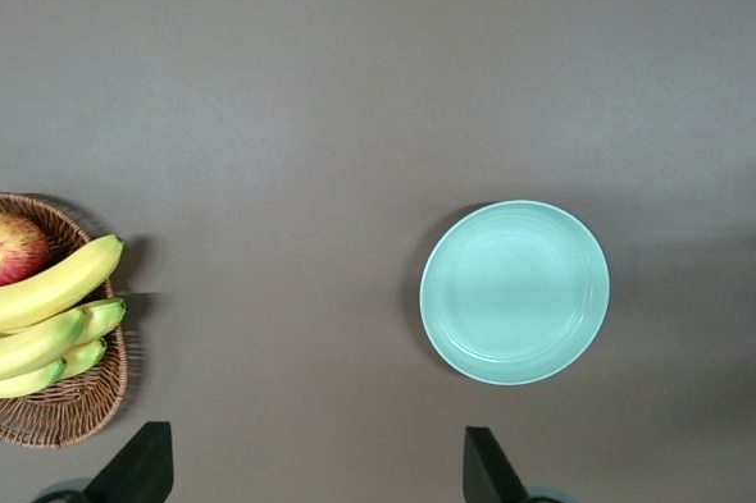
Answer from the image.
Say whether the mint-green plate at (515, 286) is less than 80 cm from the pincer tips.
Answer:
yes
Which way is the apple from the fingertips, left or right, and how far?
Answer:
31.5 cm left
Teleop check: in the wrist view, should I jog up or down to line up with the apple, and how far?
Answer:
5.3 cm up
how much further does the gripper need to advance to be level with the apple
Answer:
29.9 cm
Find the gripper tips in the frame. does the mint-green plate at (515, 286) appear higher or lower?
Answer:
higher
